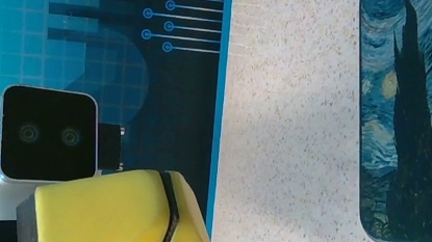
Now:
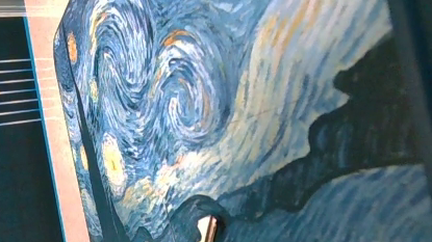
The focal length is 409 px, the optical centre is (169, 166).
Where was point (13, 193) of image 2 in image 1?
[175, 117]
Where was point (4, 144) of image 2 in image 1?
[180, 68]
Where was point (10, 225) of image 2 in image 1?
[166, 147]
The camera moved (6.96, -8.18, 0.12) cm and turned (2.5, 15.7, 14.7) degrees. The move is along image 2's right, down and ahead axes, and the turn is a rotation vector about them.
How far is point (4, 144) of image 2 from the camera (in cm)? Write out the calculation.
Match in image 1: (180, 68)
Lens distortion: small
With the camera's turn undone = (180, 68) rotated by (-2.5, -15.7, -14.7) degrees = (43, 98)
Parallax in y = 98 - 144 = -46 px
Pixels from centre = 98 - 166 = -68 px
Depth = (focal length * move down - pixels from centre * move ahead) / parallax = (409 * (-8.18) - (-68) * 0.12) / (-46) = (-3345.62 - (-8.16)) / (-46) = -3337.46 / (-46) = 72.6 cm
